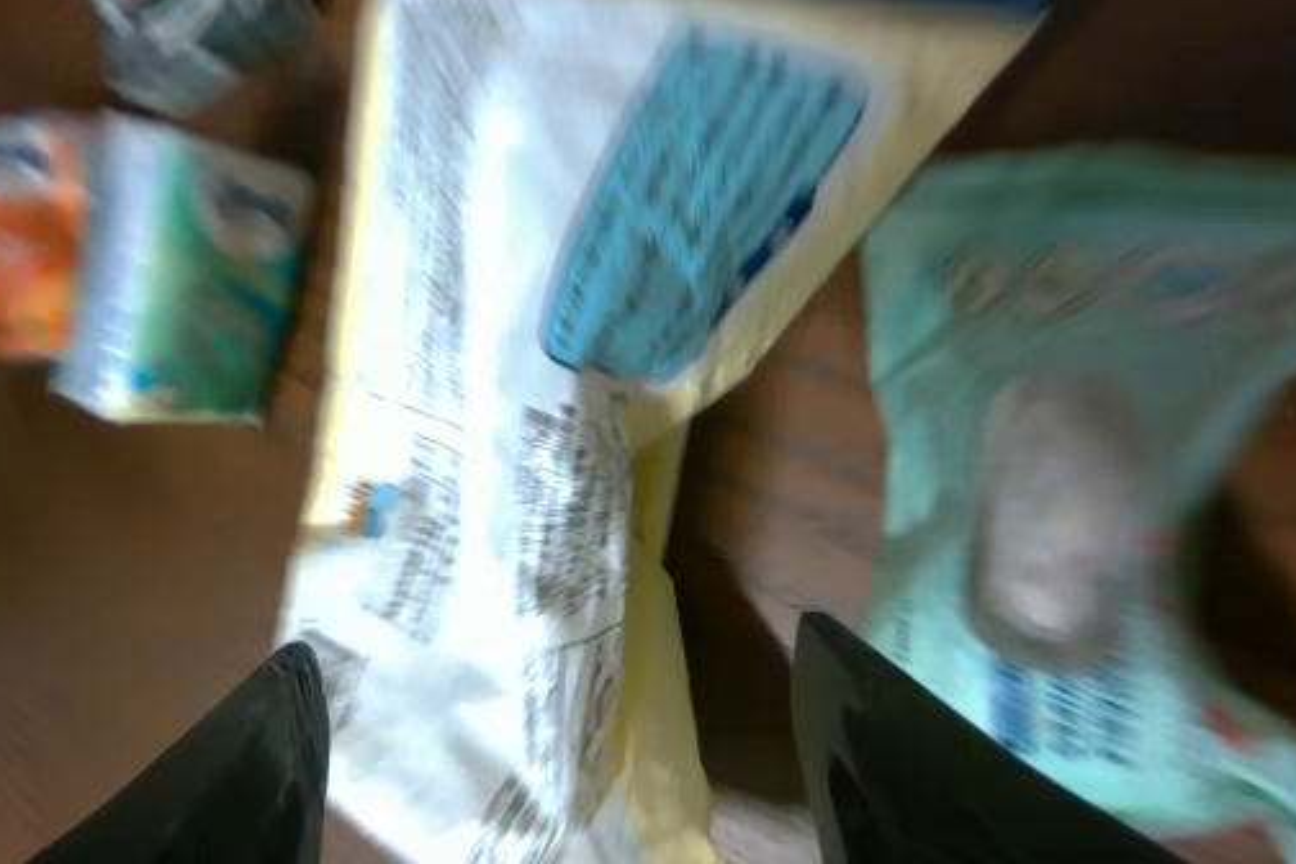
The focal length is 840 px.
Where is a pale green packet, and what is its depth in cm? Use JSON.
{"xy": [1112, 281], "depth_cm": 12.4}
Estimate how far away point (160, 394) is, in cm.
21.2
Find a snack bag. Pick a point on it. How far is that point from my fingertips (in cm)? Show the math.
Where the fingertips would meet: at (533, 704), depth: about 9.5 cm
Snack bag: at (24, 153), depth: about 25.8 cm
Ahead = object depth - fingertip depth = 25.8 - 9.5 = 16.3 cm
Right of the fingertips: about -15.9 cm
Down from the fingertips: about -11.1 cm
Distance = sqrt(ahead^2 + right^2 + down^2) = sqrt(16.3^2 + (-15.9)^2 + (-11.1)^2) = 25.3 cm
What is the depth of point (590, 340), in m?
0.127
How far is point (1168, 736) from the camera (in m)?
0.119
